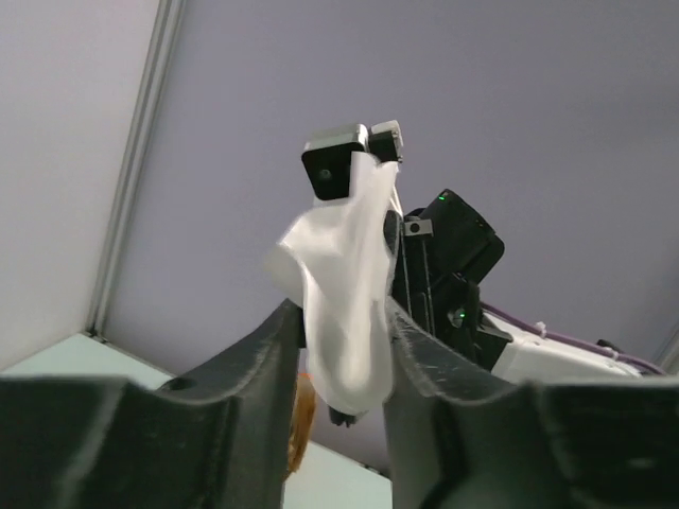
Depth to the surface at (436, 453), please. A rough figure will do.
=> 6 centimeters
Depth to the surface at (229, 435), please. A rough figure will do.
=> 6 centimeters
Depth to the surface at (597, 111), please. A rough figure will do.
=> 66 centimeters
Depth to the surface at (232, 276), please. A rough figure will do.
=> 83 centimeters
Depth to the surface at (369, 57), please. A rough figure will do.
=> 70 centimeters
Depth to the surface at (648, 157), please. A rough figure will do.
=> 66 centimeters
